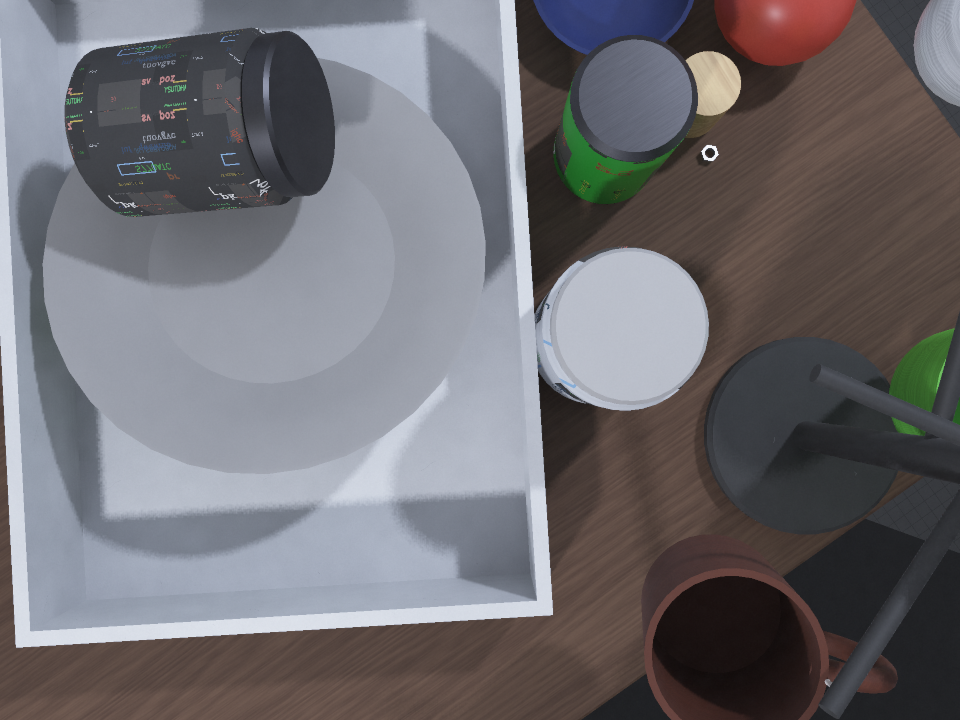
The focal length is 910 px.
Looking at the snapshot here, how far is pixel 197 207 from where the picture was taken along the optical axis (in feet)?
1.571

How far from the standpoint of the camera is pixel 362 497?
0.582 m

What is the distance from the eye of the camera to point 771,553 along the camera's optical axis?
583 mm

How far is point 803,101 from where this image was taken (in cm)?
58.9

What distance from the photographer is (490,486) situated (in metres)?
0.582

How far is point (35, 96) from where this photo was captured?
1.818 ft

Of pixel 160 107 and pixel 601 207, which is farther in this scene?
pixel 601 207

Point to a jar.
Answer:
(201,122)

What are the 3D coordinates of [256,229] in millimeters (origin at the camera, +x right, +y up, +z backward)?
(-131, 77, -536)

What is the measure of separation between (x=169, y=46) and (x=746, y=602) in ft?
1.299

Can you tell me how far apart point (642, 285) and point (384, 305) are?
161 mm

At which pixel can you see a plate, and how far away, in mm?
(277,298), 528 mm

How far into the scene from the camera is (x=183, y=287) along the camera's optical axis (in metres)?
0.528

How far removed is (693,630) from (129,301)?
35.6cm

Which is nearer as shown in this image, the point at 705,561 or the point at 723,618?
the point at 705,561

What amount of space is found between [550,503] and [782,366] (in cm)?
16.9

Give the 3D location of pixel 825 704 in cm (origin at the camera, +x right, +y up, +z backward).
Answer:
(12.7, -12.6, -33.5)

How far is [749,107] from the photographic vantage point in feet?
1.932

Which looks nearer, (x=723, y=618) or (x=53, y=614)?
(x=723, y=618)
